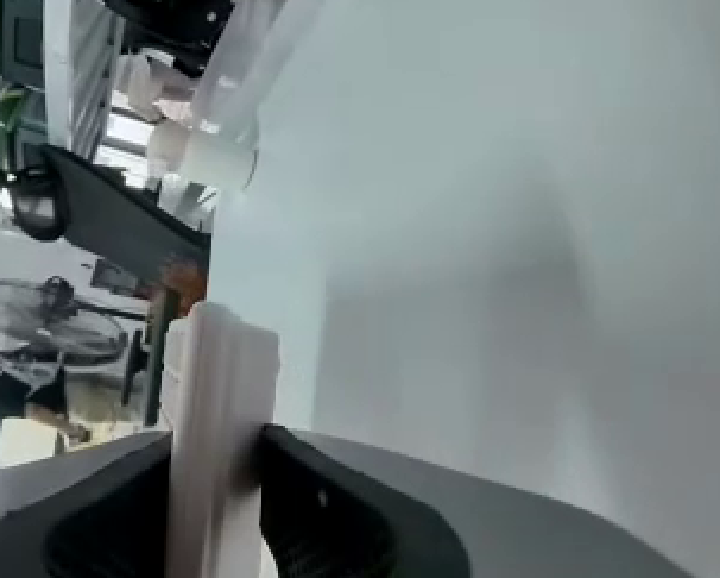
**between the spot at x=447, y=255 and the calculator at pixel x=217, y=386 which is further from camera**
The spot at x=447, y=255

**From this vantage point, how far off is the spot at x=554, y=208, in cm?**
14.3 centimeters

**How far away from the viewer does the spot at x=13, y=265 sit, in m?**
2.732 meters

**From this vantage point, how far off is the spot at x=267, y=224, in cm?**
36.0 centimeters

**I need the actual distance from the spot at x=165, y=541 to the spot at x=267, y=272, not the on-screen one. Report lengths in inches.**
10.9 inches

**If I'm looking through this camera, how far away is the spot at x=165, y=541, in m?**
0.080 meters

